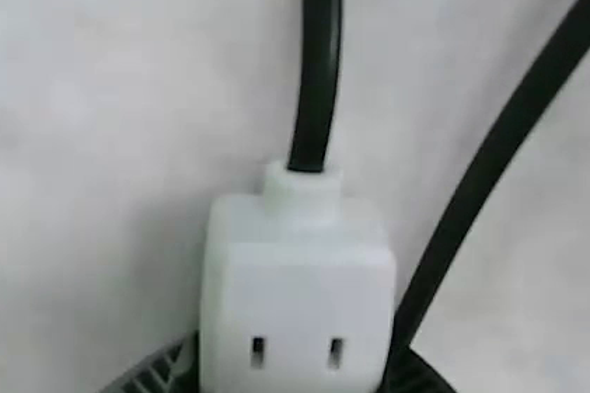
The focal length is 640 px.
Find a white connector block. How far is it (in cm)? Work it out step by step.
Pixel: (299, 257)
Endpoints: (202, 314), (390, 324)
Size in the image = sqrt((390 - 202)**2 + (324 - 314)**2) = 188 px
Physical size ~ 3.0 cm
Depth = focal length * physical size / size in the image = 640 * 3.0 / 188 = 10.2 cm
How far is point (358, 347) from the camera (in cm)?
10.1
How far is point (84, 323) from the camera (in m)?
0.124
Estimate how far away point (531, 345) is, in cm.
13.5
